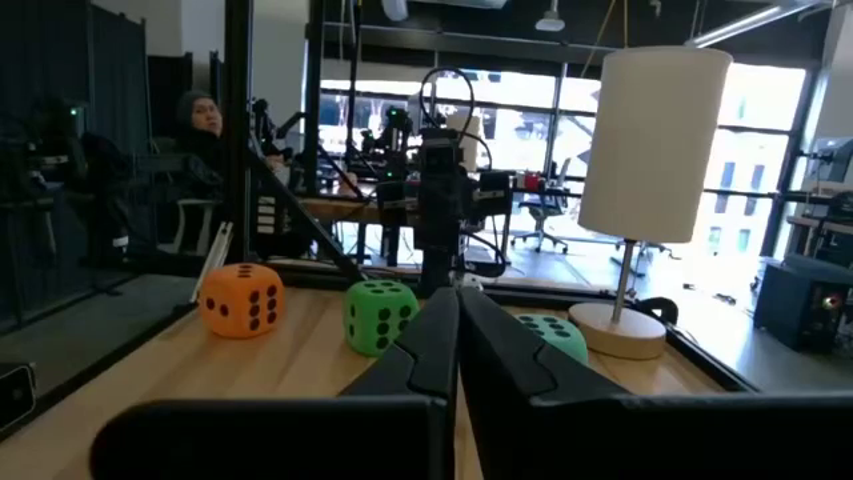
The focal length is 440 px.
1. Should the bright green die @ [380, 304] go down or up in the frame in order to reach the tall white cylindrical lamp shade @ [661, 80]?
Up.
2. The bright green die stays where it is. Does the tall white cylindrical lamp shade need to be moved left or right to reach it?
Left.
